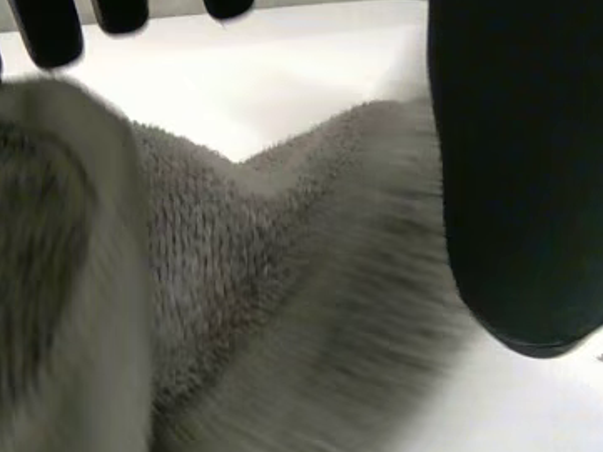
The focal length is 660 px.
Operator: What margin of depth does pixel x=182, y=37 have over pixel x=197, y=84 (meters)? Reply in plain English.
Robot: Pixel x=182, y=37 is 0.137 metres farther back.
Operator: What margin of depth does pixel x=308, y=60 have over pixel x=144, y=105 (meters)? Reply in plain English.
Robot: Pixel x=308, y=60 is 0.160 metres farther back.
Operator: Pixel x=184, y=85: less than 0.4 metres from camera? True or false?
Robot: False.
